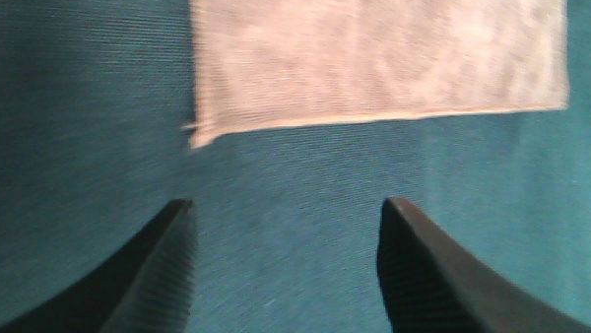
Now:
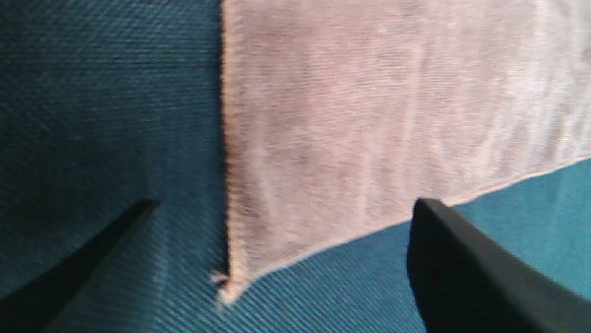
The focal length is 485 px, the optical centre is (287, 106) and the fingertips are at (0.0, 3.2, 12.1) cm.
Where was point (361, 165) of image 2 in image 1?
[311, 68]
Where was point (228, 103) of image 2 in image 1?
out of view
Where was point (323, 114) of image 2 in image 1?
[276, 21]
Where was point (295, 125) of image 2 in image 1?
[252, 25]
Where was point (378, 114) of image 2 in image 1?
[325, 29]
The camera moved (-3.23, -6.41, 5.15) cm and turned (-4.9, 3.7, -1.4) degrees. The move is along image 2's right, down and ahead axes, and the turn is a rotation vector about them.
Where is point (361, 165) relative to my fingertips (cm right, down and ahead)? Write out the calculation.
Same point in image 1: (311, 68)
Lens distortion: small
Corrected for the turn = (311, 68) rotated by (4.9, -3.7, 1.4) degrees = (281, 26)
Disparity in y = 26 - 165 = -139 px
Pixels from centre = 26 - 106 = -80 px
Depth = (focal length * move down - pixels from centre * move ahead) / disparity = (485 * (-6.41) - (-80) * 5.15) / (-139) = (-3108.85 - (-412)) / (-139) = -2696.85 / (-139) = 19.4 cm
Right of the camera = (x - centre x) * depth / focal length = (361 - 287) * 19.4 / 485 = 3.0 cm
Down from the camera = (y - centre y) * depth / focal length = (165 - 106) * 19.4 / 485 = 2.4 cm
From the fingertips = (right, down, depth) - fingertips = (3.0, 2.4, 19.4) - (0.0, 3.2, 12.1) = (3.0, -0.8, 7.3) cm
Is that point where the fingertips would close? no
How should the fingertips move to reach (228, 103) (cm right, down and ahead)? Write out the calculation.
Same point in image 1: out of view, so can't triangulate
Depth: about 14.9 cm
Right of the camera = (x - centre x) * depth / focal length = (228 - 287) * 14.9 / 485 = -1.8 cm
Down from the camera = (y - centre y) * depth / focal length = (103 - 106) * 14.9 / 485 = -0.1 cm
From the fingertips = (right, down, depth) - fingertips = (-1.8, -0.1, 14.9) - (0.0, 3.2, 12.1) = (-1.8, -3.3, 2.8) cm
Is that point where the fingertips would close? no
